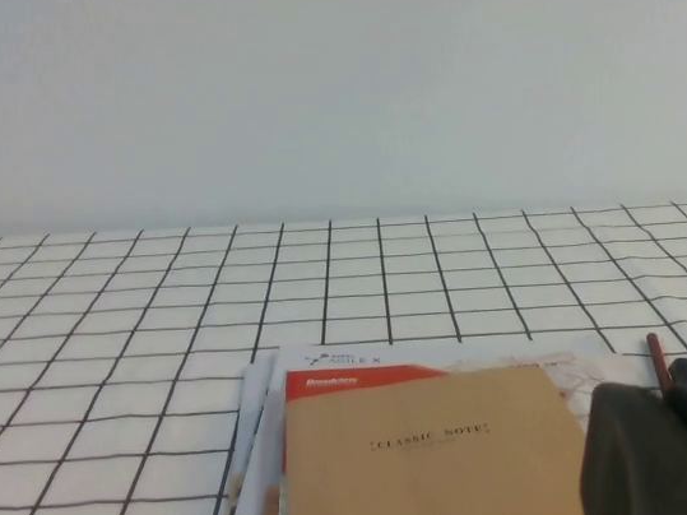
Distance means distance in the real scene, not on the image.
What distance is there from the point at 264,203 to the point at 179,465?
1.294ft

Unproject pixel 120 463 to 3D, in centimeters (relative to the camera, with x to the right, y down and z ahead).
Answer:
(-12.4, 11.5, 43.0)

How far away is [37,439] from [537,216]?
0.49 metres

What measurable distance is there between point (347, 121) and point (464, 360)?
316 mm

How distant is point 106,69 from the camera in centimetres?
71.6

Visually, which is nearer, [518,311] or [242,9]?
[518,311]

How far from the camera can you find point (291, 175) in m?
0.76

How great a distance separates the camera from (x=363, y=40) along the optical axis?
69.6 centimetres

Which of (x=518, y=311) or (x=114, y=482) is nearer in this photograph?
(x=114, y=482)

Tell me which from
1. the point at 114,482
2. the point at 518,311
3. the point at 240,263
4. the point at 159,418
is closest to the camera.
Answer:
the point at 114,482

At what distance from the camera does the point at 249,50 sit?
2.307 feet

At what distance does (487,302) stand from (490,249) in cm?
10.7

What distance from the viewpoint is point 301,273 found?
2.173ft

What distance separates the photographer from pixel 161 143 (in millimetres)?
751

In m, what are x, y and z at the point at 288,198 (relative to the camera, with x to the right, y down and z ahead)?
(-0.055, -0.059, 0.775)

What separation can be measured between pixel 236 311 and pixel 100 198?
26.2 cm

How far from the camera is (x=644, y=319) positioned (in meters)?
0.54

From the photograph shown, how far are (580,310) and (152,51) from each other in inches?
17.15

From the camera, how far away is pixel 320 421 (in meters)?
0.40

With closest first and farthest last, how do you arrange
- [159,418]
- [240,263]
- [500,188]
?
[159,418], [240,263], [500,188]

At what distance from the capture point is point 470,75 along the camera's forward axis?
70.9cm

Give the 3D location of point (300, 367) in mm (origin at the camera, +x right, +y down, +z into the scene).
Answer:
(-28, 71, 491)

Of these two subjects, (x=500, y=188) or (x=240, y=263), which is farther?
(x=500, y=188)
